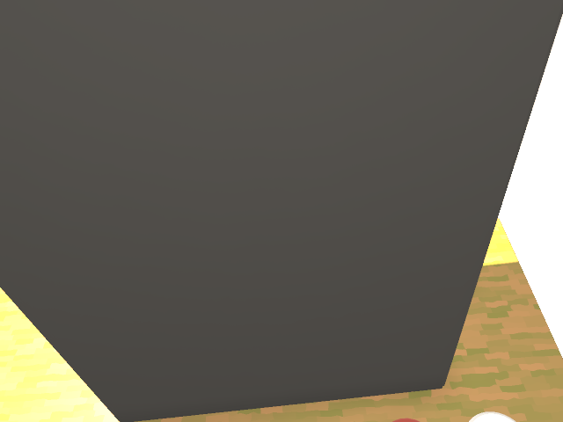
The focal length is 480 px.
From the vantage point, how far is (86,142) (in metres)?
0.362

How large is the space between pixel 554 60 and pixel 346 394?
7.616 feet

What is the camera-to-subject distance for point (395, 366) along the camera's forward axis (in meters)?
0.654

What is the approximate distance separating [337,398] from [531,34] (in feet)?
1.851

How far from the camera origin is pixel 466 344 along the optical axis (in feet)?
2.494

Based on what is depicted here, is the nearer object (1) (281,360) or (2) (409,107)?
(2) (409,107)

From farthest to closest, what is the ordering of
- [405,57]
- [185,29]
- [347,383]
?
[347,383], [405,57], [185,29]

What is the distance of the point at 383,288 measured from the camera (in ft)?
1.715

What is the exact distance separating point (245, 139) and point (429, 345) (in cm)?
40.2

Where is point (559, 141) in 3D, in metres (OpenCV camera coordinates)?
(1.129, -0.280, 1.965)

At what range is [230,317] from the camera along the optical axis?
0.544 meters

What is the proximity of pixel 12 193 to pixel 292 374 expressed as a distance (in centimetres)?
42.1

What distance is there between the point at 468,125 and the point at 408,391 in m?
0.479

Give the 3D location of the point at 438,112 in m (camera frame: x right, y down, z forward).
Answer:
(0.118, -0.074, 0.363)

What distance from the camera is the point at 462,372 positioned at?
73.0 centimetres

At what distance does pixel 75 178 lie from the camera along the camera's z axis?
0.386m

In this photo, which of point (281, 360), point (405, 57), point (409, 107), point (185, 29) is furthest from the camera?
point (281, 360)

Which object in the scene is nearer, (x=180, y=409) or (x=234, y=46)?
(x=234, y=46)

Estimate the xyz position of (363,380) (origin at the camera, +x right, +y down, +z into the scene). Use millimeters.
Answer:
(115, 237, 679)

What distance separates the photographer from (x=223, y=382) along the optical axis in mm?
656

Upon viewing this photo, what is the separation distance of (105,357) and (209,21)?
1.456ft

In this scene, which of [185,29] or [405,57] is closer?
[185,29]

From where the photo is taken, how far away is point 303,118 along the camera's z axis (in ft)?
1.178
